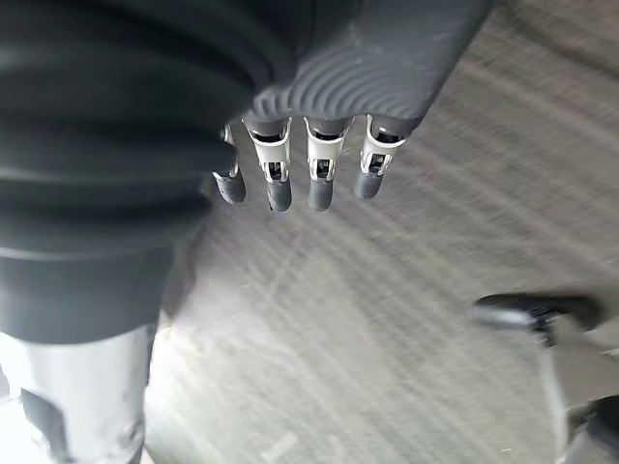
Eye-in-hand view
Which is closer to where the photo was taken from, point [463, 152] or point [274, 284]?
=> point [463, 152]
Is point [242, 311] farther from the camera than point [352, 278], or is it the other way around?
=> point [242, 311]
Is the gap between the camera and point [274, 227] smaller than 40 cm? (yes/no)
=> no
Which one is more in the foreground, point [279, 394] or point [140, 308]?
=> point [140, 308]
